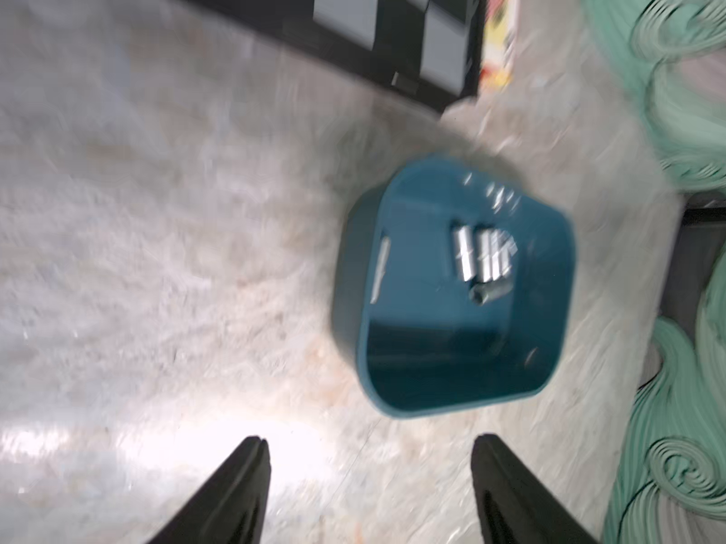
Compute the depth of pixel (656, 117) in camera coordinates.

19.0 inches

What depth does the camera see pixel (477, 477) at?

3.6 inches

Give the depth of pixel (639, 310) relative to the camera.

22.9 inches

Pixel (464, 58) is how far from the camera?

9.6 inches

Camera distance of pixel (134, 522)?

7.3 inches

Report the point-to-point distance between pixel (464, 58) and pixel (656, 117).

18.5 inches

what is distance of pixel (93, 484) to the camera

6.9 inches

